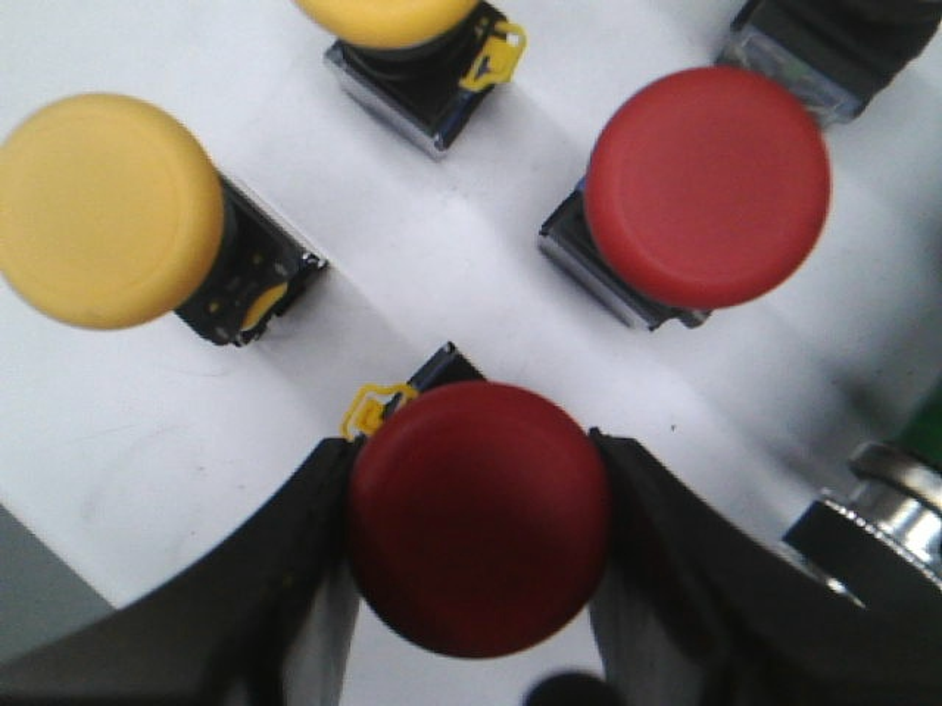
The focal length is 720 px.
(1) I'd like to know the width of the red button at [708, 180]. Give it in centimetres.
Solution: 3.8 centimetres
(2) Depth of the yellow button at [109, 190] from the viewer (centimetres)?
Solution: 11.5 centimetres
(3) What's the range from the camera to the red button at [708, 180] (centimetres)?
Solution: 11.4 centimetres
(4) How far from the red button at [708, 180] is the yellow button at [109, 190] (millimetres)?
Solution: 94 millimetres
